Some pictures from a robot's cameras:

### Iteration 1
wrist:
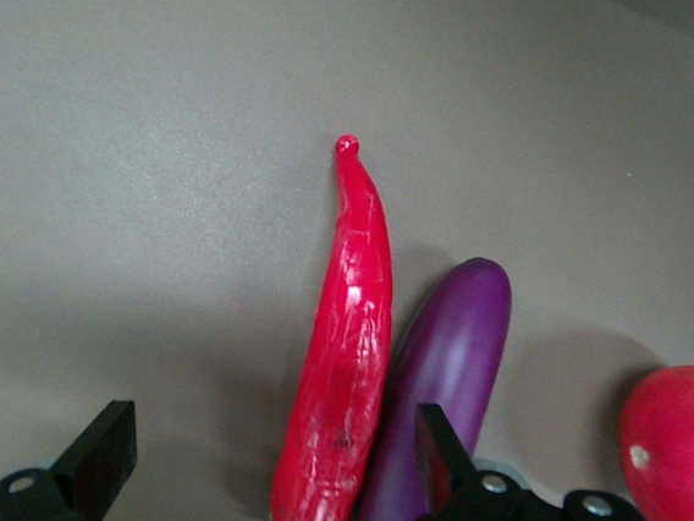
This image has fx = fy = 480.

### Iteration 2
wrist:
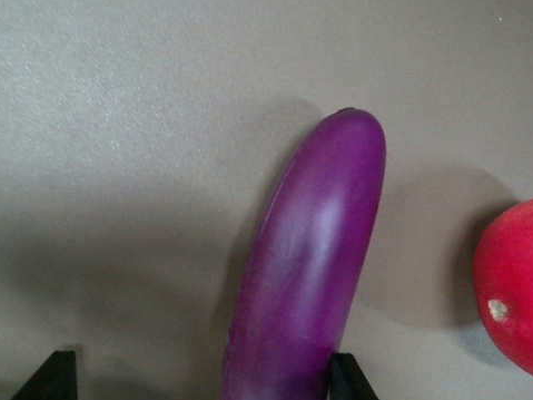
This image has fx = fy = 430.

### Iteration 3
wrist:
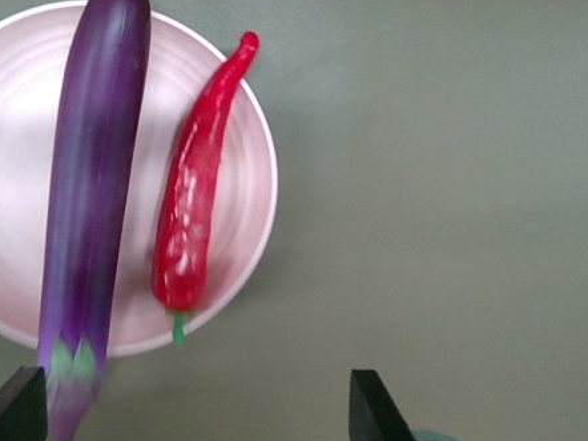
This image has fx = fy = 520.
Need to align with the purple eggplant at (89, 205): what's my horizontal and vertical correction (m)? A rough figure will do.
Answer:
0.06 metres to the left, 0.04 metres up.
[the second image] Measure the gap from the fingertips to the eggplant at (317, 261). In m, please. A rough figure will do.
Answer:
Roughly 0.06 metres.
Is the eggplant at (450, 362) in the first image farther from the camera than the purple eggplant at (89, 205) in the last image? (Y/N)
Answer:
N.
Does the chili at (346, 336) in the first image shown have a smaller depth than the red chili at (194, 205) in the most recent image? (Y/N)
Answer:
Y.
